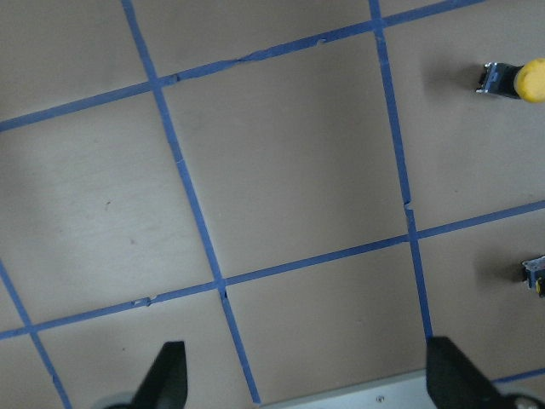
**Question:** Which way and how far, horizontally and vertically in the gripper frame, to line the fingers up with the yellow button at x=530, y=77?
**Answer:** right 0.213 m and up 0.153 m

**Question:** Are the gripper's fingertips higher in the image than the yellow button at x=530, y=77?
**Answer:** no

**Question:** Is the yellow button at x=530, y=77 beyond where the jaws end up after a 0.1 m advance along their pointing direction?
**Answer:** yes

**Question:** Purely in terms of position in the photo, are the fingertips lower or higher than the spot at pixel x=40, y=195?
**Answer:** lower

